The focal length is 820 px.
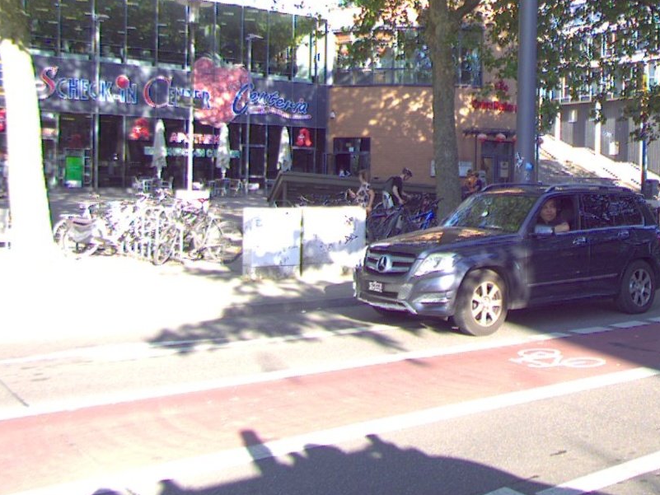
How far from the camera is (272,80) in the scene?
44.9 meters

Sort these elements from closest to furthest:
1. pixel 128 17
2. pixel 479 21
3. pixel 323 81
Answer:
pixel 479 21, pixel 323 81, pixel 128 17

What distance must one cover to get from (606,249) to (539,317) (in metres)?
1.19

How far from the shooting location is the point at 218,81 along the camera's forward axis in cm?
4349

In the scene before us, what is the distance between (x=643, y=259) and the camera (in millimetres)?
10182

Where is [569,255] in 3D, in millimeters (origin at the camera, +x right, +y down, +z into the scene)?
(2840, 100, 9415)

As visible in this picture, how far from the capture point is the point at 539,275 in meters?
9.07

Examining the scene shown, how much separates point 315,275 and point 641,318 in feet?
16.2

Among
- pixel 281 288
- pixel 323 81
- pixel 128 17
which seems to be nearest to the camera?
pixel 281 288

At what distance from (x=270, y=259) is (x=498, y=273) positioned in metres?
4.47

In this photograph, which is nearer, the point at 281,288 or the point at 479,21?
the point at 281,288

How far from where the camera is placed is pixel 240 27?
143 ft

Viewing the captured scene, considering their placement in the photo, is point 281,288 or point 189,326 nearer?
point 189,326

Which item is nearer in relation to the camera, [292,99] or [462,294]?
[462,294]

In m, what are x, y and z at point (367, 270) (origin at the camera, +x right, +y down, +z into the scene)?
(0.46, 0.25, 9.43)

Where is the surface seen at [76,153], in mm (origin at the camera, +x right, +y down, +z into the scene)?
(-11826, -4343, 40724)

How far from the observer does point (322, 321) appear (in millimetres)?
9524

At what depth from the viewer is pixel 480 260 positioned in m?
8.64

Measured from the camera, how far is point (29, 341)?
8405 mm

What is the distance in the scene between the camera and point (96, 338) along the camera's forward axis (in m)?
8.58

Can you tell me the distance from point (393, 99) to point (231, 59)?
13880 mm

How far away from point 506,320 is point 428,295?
0.97 metres

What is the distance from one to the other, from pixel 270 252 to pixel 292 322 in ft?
9.86
